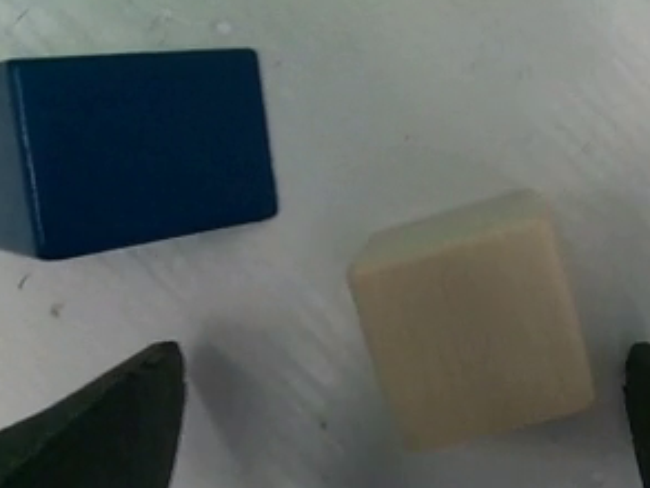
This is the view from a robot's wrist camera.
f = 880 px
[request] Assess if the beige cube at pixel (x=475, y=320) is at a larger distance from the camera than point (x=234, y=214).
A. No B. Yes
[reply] A
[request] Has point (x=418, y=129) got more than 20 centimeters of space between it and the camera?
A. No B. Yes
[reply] A
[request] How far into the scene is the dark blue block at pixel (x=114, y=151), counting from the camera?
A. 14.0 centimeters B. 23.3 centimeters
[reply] A
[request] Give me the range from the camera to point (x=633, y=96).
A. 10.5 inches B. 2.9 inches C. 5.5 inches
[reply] C
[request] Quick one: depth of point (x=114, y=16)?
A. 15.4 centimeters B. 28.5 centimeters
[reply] A
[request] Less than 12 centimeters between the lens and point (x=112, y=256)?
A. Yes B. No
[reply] B
